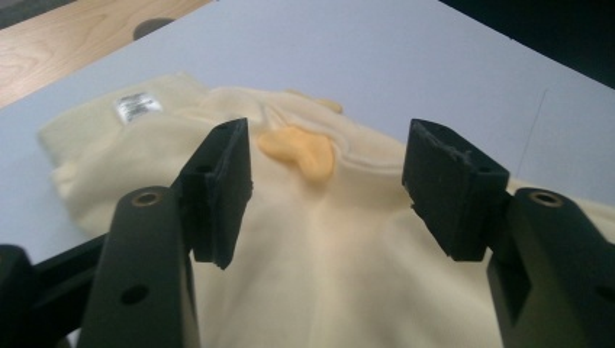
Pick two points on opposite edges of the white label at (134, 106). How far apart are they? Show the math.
Actual size ≈ 1.8 cm
Opposite edges: (118, 113), (154, 99)
Size in pixels = sqrt((154 - 118)^2 + (113 - 99)^2) = 39 px
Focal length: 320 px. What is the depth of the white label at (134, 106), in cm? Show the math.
Depth = focal length * actual size / size in pixels = 320 * 1.8 / 39 = 14.8 cm
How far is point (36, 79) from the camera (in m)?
0.23
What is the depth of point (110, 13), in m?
0.28
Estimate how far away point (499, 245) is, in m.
0.08
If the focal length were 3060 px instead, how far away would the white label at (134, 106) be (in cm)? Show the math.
Depth = focal length * actual size / size in pixels = 3060 * 1.8 / 39 = 141.2 cm
